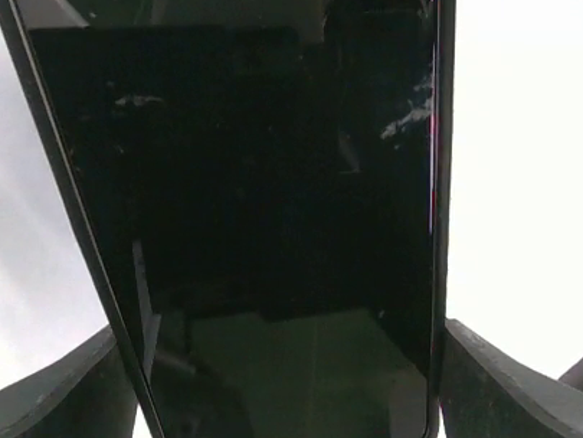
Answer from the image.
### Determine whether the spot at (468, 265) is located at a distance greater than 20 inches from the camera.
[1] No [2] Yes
1

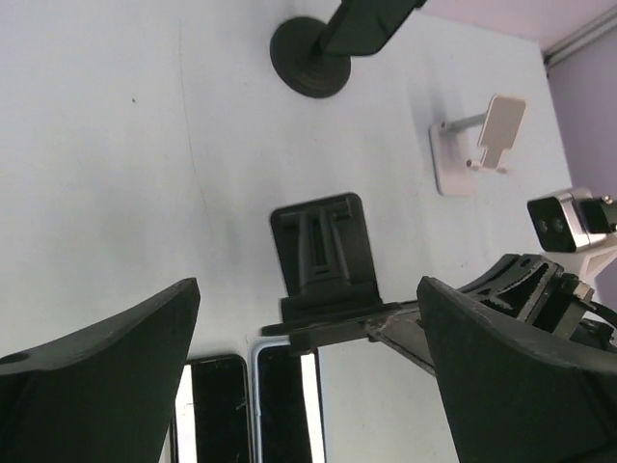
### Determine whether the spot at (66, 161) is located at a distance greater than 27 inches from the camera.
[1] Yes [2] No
2

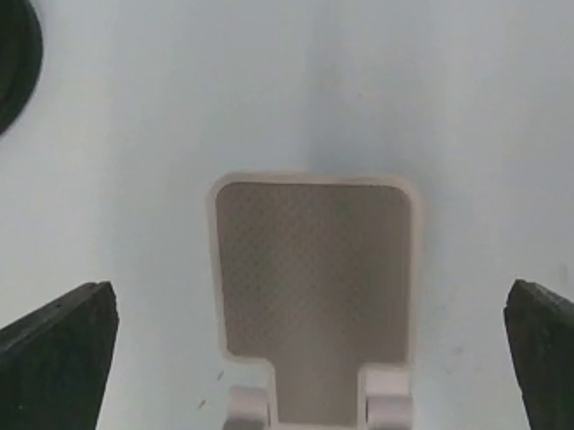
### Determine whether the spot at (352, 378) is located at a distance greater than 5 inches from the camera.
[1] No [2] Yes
2

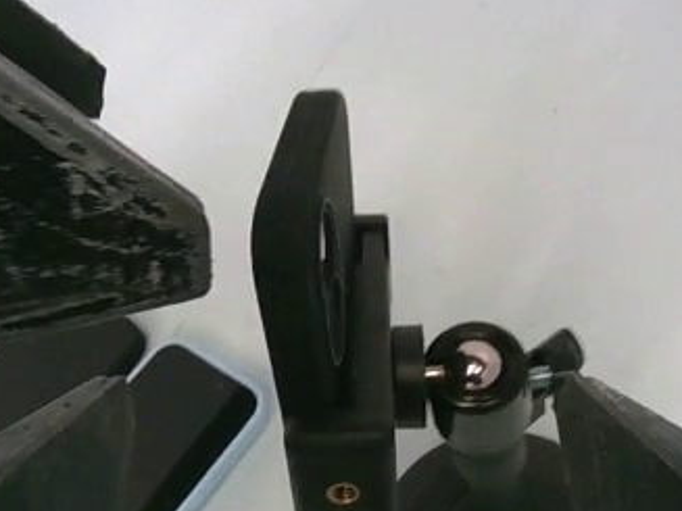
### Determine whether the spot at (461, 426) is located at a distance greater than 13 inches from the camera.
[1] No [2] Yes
1

